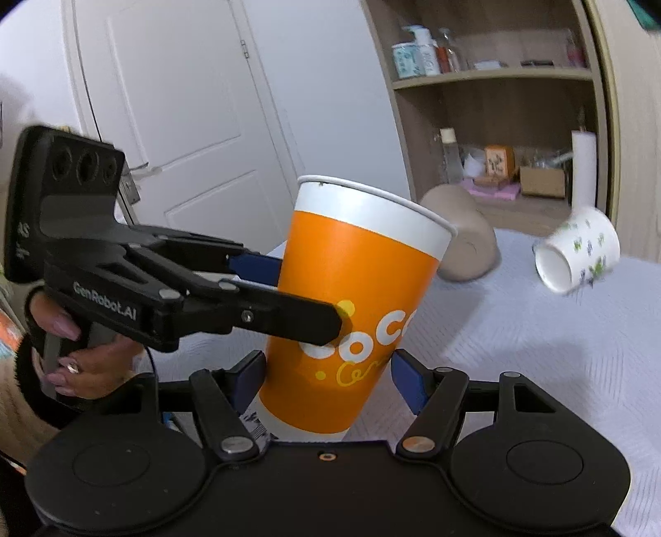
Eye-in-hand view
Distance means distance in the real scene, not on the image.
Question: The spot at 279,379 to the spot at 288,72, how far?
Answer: 57.4in.

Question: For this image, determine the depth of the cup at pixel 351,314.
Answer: 4.8in.

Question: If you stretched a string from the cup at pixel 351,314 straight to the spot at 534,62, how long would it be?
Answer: 30.3in.

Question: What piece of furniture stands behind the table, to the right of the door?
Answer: An open wooden shelf unit

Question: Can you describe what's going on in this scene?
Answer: Someone is using a black gripper device to hold a tilted orange and white paper cup over a table covered with a pale textured cloth. Two other cup-like items lie on the table, one tan and one white with a leafy pattern. Behind them are a white door and wooden shelves with bottles, boxes and a white roll.

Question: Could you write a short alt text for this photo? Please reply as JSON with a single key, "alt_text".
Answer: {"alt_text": "A black hand-held gripper holds an orange and white paper cup above a cloth-covered table, with a door and open shelves behind."}

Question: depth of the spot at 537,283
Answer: 10.2in.

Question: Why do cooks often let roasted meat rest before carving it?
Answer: So it keeps more of its juices

